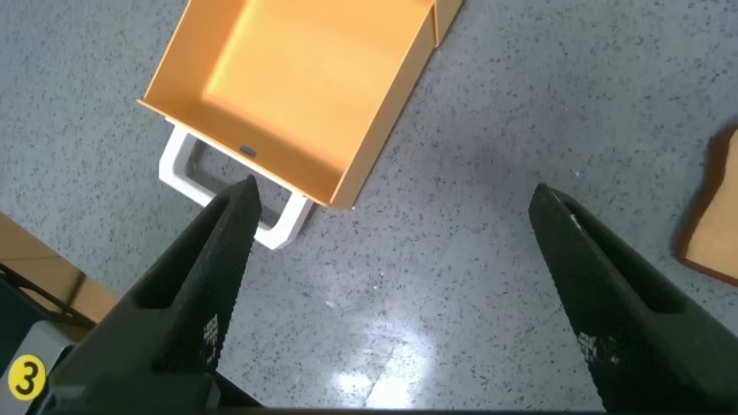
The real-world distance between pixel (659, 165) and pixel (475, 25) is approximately 183 mm.
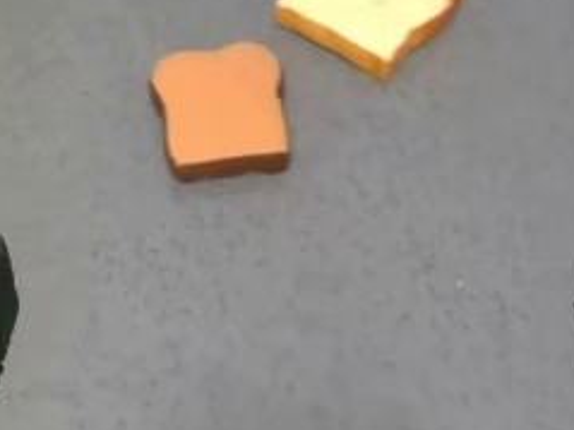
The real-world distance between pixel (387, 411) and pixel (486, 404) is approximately 55 mm.
